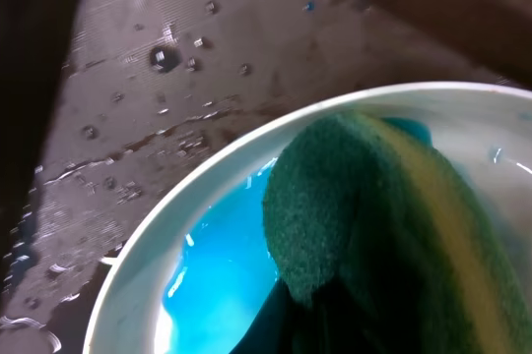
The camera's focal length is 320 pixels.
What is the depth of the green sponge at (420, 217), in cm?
8.9
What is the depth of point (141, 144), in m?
0.091
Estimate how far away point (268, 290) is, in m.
0.097
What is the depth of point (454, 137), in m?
0.092
